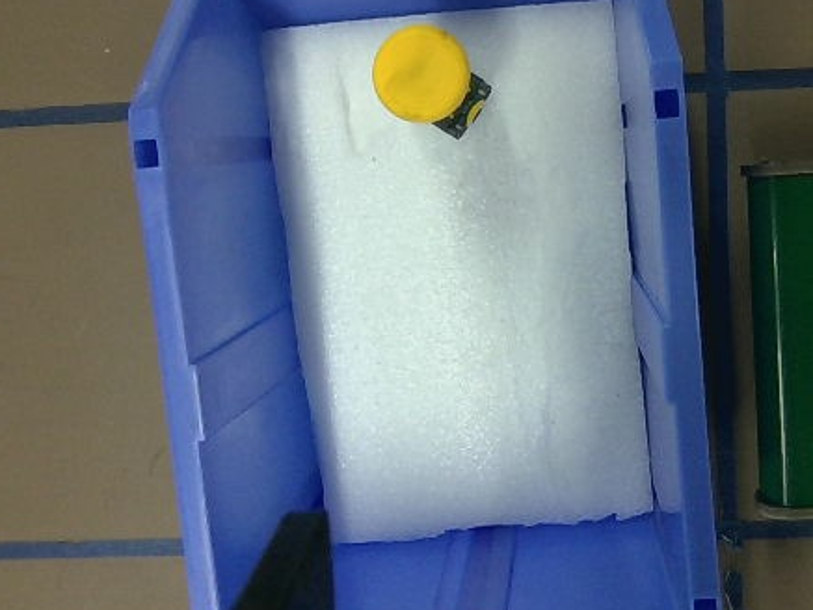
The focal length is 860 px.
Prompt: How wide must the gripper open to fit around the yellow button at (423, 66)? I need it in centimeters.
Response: About 3.8 cm across.

